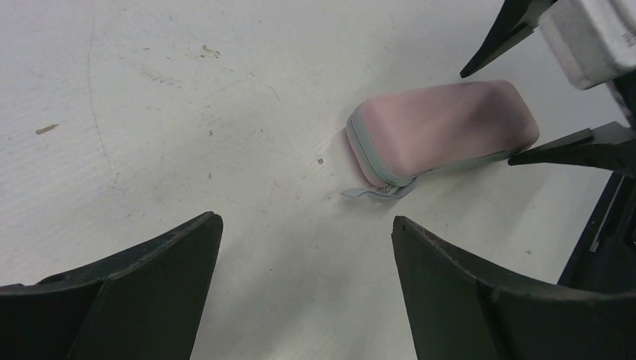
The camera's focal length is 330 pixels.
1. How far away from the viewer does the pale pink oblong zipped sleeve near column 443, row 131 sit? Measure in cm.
It's 24.2 cm away.
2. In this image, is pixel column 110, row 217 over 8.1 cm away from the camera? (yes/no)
yes
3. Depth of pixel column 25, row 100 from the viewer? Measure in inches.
Close to 8.2 in.
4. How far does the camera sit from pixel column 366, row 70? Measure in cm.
I'd estimate 31.3 cm.
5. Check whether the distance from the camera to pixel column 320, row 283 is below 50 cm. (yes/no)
yes
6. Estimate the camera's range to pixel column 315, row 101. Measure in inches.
That's 11.0 in.
